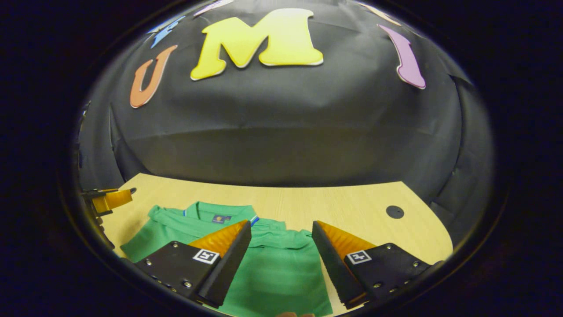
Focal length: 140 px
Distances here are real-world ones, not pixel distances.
Measured point to point, the spot at x=309, y=168 and the spot at x=337, y=139 are 11.3 cm apart.
The distance from the camera to the spot at x=185, y=78 is 26.5 cm.
The camera sees the spot at x=282, y=80 at a depth of 27.3 cm.
Looking through the camera, the spot at x=337, y=139 is about 32.4 cm away.
In the comparison between the spot at x=333, y=231 and the spot at x=246, y=253, the closer to the camera is the spot at x=333, y=231.
The distance between the lens and the spot at x=338, y=90 is 26.9 cm.
